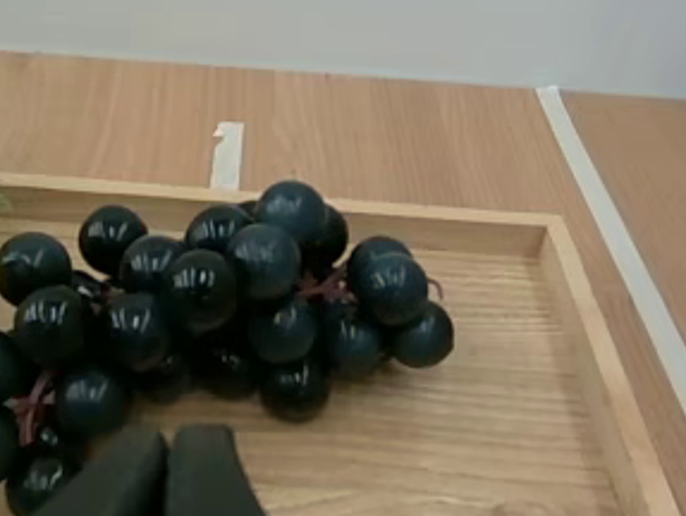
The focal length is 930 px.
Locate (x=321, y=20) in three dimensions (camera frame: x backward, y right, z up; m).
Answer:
(-0.462, -0.011, 0.120)

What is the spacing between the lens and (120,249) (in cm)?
26.4

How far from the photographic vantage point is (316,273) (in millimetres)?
278

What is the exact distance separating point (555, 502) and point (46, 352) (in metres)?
0.147

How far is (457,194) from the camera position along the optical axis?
40.5 cm

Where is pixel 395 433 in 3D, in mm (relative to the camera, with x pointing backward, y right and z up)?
(-282, 15, -52)

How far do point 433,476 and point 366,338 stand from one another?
44 millimetres

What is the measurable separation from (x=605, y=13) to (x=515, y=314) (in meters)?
0.210

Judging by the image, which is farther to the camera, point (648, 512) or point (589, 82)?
point (589, 82)

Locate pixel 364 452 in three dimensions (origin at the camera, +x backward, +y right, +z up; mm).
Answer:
(-275, 6, -57)

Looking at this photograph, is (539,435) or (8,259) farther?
(539,435)

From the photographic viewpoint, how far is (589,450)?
0.938 ft

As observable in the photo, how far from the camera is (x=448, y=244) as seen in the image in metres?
0.354

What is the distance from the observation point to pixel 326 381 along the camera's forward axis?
274 millimetres

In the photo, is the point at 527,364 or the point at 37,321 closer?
the point at 37,321

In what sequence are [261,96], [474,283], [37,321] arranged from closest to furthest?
[37,321], [474,283], [261,96]

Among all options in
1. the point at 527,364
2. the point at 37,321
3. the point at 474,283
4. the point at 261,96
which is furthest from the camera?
the point at 261,96

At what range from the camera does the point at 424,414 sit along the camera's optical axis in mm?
290

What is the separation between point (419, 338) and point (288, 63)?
242mm

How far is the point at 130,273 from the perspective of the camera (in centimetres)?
24.9

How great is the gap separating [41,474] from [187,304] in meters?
0.055

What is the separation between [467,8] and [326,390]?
25.9 cm

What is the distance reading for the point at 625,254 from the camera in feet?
1.257
